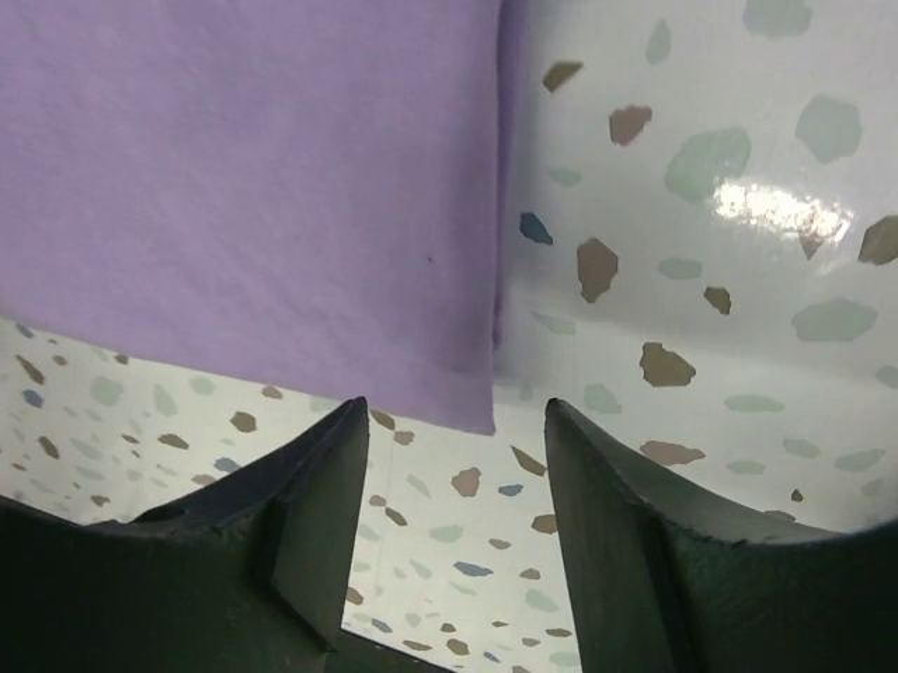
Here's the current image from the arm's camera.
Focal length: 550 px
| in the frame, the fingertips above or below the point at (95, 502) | above |
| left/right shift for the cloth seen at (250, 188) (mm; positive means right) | -65 |
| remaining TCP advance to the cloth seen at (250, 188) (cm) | 7 |
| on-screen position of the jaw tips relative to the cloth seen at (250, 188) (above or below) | below |
